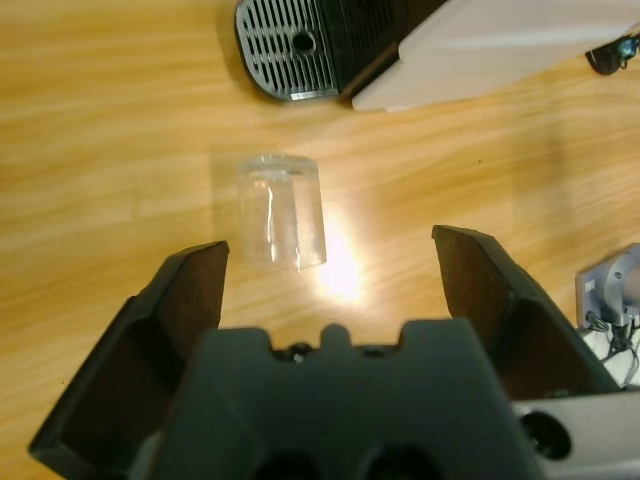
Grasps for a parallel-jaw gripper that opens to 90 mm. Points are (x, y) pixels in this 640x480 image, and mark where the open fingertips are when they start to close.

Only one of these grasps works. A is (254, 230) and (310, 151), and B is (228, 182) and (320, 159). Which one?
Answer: B

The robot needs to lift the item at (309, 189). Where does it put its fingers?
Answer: [[231, 189], [328, 190]]

